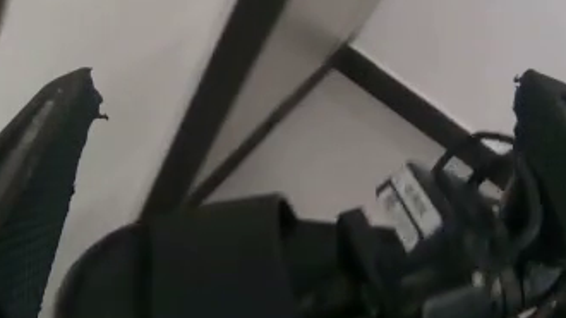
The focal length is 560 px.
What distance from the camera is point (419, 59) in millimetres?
1357

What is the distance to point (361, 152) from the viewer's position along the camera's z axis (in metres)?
1.410

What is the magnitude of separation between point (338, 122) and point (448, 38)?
0.336m

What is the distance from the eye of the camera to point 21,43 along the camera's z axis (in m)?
0.287

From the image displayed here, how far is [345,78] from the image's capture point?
4.939 ft

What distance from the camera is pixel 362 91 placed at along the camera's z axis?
4.953 feet

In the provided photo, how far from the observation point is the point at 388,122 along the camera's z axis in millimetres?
1494

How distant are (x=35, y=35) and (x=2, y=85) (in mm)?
32

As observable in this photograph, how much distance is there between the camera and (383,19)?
1.331 meters

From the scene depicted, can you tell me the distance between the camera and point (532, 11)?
119.4 cm

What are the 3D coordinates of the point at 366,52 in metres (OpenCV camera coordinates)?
(0.207, -0.269, 1.400)

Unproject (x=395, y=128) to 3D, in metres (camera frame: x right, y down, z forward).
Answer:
(0.296, -0.084, 1.499)

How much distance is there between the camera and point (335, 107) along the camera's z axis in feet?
4.747

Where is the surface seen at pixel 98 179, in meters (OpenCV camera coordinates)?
(-0.156, 0.017, 0.467)
